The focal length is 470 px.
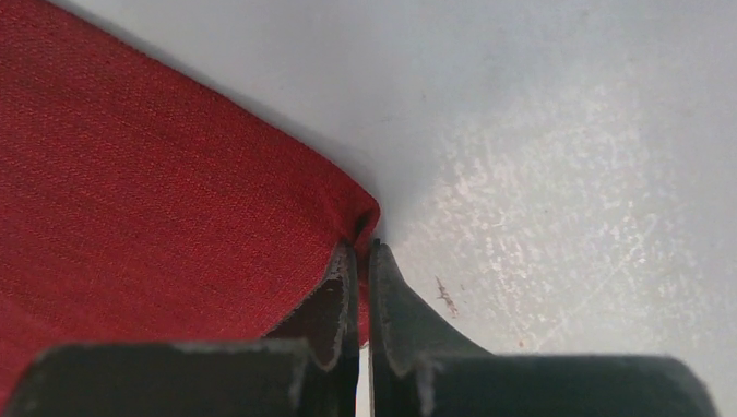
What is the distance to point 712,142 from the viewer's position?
0.389ft

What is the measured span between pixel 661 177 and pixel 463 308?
7.8 cm

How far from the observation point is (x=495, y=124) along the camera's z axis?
0.120 metres

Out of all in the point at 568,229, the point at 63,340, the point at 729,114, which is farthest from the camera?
the point at 63,340

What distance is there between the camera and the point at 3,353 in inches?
8.13

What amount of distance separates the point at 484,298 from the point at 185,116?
0.374 ft

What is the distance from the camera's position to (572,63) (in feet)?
0.353

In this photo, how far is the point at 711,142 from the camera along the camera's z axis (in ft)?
0.389

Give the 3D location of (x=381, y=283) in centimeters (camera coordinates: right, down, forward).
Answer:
(0.3, 1.7, 10.8)

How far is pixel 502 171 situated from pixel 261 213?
0.073 m

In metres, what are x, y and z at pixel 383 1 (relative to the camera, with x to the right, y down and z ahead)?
(0.003, -0.045, 0.101)

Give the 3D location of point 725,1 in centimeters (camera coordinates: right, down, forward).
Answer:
(7.5, -4.3, 9.6)

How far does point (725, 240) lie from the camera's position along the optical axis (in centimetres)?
14.0

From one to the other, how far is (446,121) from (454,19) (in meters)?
0.026

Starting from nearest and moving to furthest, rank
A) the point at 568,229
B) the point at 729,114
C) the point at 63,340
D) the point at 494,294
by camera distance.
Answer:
the point at 729,114, the point at 568,229, the point at 494,294, the point at 63,340

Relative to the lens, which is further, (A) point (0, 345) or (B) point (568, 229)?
(A) point (0, 345)

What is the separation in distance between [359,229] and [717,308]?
128 millimetres

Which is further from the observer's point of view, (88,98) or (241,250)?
(241,250)

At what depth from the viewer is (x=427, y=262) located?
15.7cm

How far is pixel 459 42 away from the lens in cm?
10.6

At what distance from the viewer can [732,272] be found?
0.149 meters

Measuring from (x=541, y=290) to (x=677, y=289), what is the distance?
0.146ft

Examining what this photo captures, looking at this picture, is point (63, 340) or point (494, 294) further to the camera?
point (63, 340)
